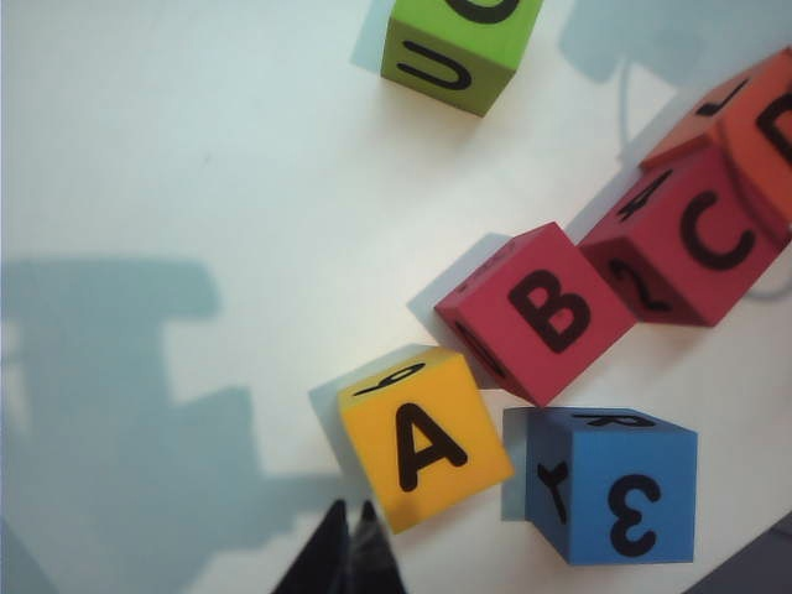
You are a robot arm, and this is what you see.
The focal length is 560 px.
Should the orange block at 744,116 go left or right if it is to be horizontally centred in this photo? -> left
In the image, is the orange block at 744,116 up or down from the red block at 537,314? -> up
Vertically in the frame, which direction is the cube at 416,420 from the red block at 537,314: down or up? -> down
